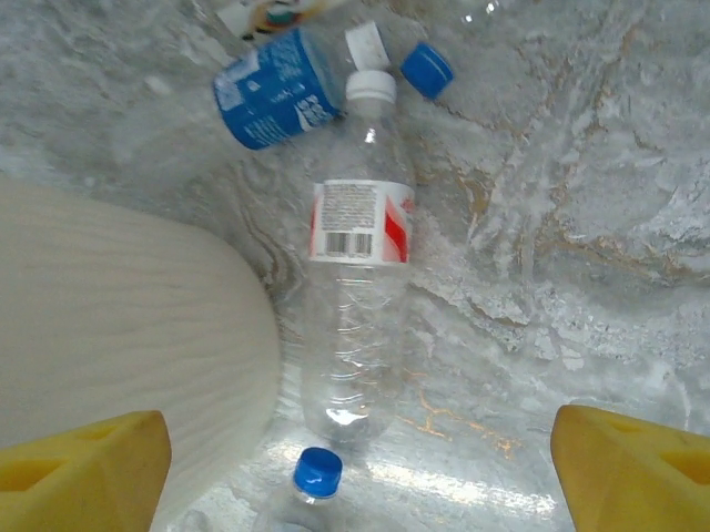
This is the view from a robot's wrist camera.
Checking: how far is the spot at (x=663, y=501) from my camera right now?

61 mm

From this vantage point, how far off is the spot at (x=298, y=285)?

330 mm

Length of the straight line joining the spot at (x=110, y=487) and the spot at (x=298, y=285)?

258 mm

